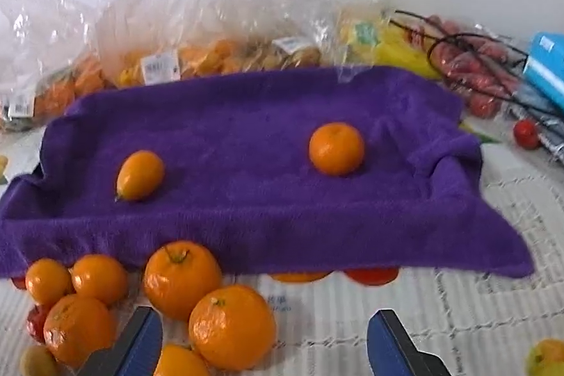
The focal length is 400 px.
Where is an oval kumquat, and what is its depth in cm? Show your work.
Location: (139, 175)
Opposite edges: (118, 172), (163, 181)
Size in the image = √((163 - 118)² + (181 - 172)²) = 46 px
Real size ≈ 3.5 cm
Depth = focal length × real size / size in the image = 400 × 3.5 / 46 = 30.4 cm
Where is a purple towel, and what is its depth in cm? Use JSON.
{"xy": [257, 175], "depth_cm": 30.2}
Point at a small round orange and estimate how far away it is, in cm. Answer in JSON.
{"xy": [336, 148], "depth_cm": 27.6}
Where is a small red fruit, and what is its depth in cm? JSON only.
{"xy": [36, 323], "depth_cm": 20.4}
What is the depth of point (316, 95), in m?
0.370
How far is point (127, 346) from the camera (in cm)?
9.0
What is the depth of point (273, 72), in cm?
37.2
